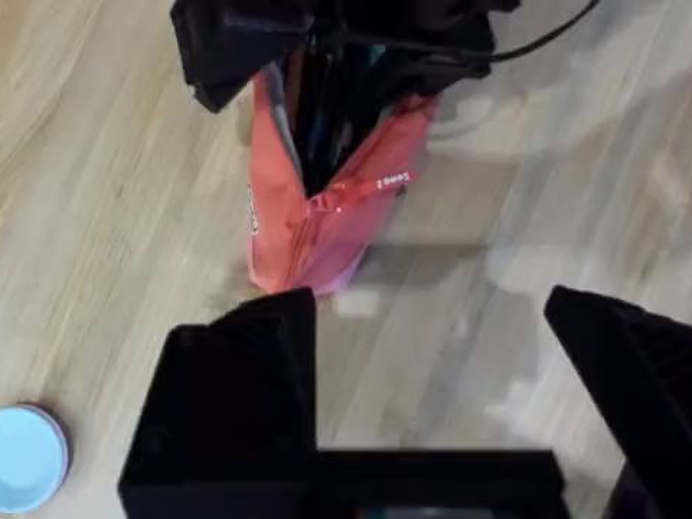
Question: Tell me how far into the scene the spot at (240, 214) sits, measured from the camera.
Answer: 41.3 cm

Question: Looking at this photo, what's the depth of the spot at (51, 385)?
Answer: 40.7 cm

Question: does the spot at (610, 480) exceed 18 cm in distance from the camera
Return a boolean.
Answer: True

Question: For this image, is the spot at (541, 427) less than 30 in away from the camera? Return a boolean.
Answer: True

